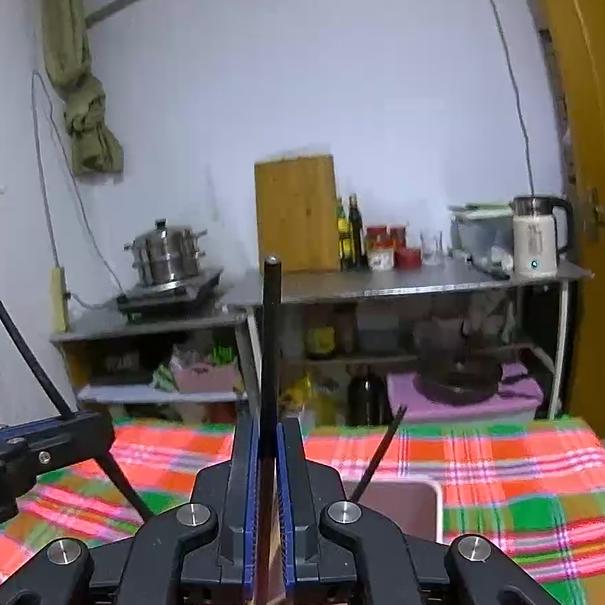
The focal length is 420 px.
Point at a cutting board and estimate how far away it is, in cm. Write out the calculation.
Location: (297, 190)
Edge pixels: (257, 216), (336, 212)
Span in the image = sqrt((336 - 257)^2 + (216 - 212)^2) = 79 px
Actual span: about 31.0 cm
Depth = focal length * actual span / span in the image = 420 * 31.0 / 79 = 164.8 cm
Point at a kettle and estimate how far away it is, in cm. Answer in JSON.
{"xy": [538, 245], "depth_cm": 101.8}
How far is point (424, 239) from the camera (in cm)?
146.1
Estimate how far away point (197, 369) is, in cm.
134.5
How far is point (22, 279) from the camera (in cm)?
126.4
